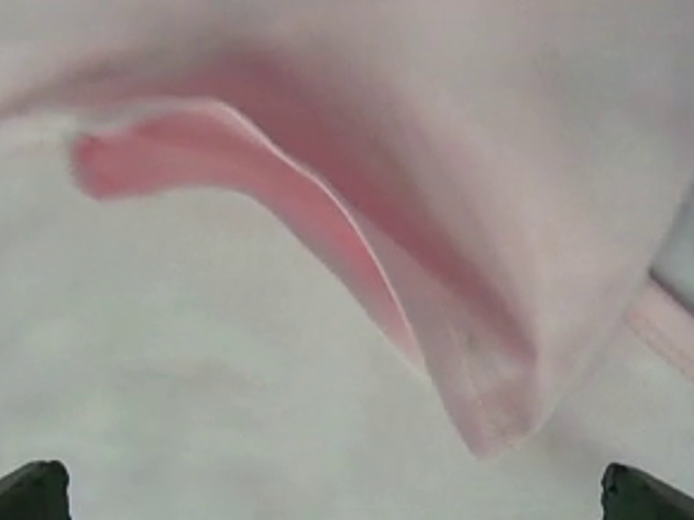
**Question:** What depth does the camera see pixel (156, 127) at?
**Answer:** ~250 millimeters

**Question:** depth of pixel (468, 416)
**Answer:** ~261 millimeters

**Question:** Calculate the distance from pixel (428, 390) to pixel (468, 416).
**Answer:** ~17 millimeters

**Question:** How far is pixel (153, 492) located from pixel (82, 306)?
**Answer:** ~80 millimeters

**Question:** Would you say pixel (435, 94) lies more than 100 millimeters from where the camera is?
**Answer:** yes

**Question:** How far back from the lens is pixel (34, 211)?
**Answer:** ~300 millimeters

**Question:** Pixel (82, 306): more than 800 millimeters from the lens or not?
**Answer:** no

